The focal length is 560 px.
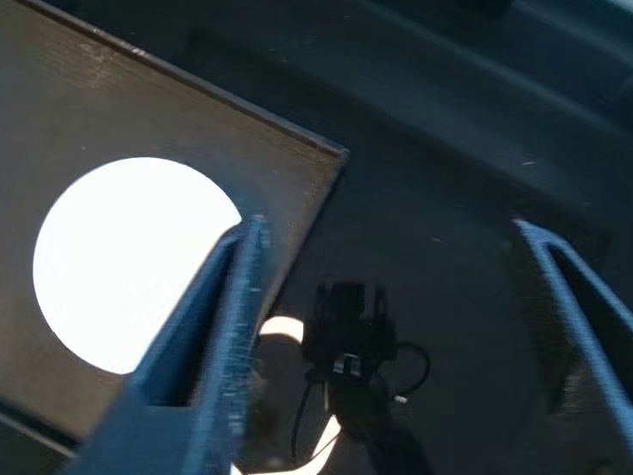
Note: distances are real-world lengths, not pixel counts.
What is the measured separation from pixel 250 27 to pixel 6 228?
212 millimetres

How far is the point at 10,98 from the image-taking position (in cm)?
38.8

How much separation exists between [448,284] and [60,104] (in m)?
0.286

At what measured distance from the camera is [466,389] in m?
0.345

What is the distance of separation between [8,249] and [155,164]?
0.130 meters

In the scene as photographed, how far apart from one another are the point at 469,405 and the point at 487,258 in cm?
9.5

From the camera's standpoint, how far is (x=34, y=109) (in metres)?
0.386

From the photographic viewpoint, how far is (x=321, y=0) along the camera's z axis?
0.392 meters

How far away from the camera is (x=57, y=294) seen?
1.093ft

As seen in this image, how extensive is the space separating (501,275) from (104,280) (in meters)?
0.247

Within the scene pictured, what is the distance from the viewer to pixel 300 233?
363 millimetres

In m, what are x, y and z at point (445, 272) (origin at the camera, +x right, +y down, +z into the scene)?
(0.084, 0.023, 0.358)

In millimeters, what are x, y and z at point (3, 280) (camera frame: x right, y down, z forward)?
(-205, 28, 373)

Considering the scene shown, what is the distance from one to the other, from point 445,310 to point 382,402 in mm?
71

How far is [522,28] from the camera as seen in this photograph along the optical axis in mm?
380

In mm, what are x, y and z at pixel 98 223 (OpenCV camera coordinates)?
(-131, -8, 341)

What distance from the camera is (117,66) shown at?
386 millimetres

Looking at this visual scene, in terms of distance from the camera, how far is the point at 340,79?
383 mm
